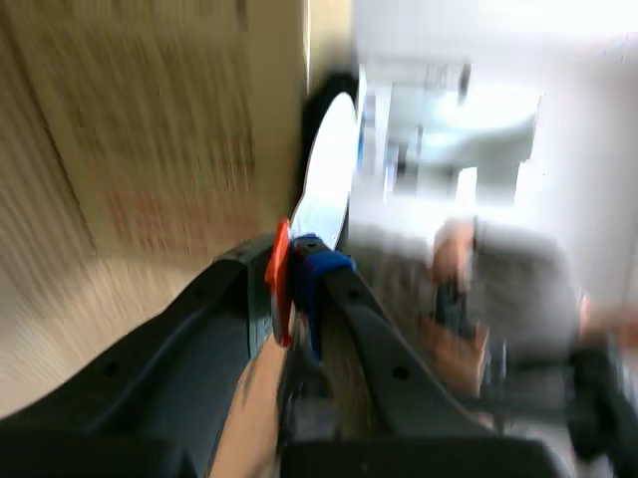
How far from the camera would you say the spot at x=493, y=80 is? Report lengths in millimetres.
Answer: Maybe 2107 millimetres.
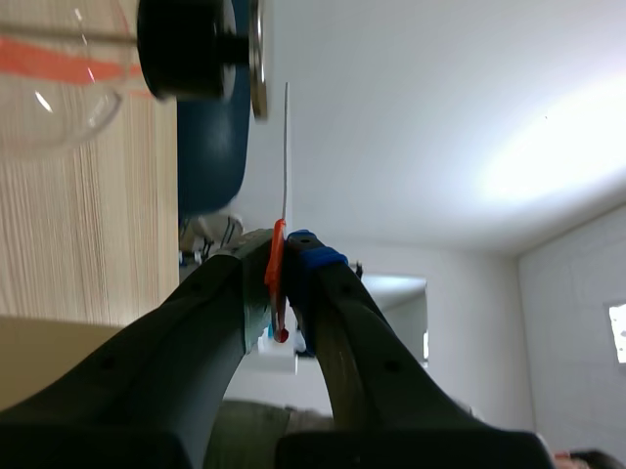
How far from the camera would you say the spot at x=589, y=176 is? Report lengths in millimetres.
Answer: Maybe 1516 millimetres.
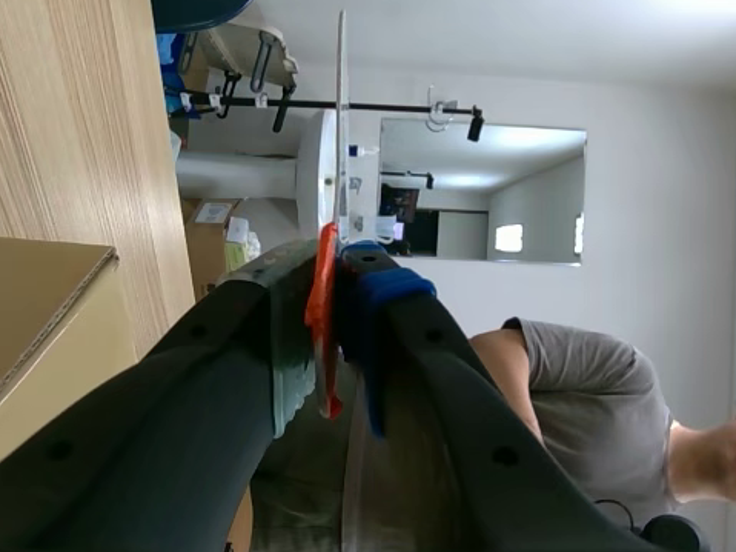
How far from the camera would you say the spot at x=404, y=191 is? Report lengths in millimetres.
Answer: Maybe 2435 millimetres.
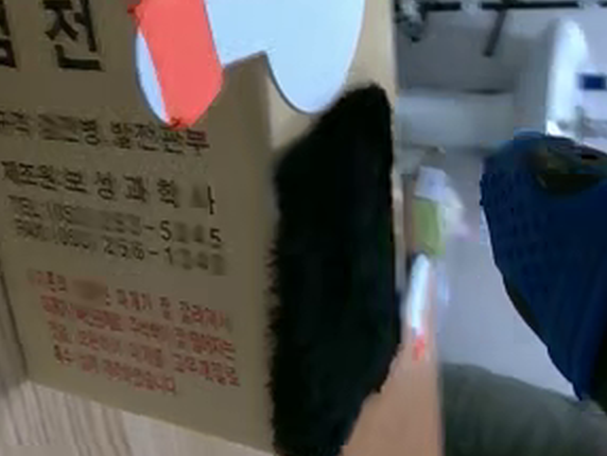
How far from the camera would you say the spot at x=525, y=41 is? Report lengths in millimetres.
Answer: Maybe 2269 millimetres.
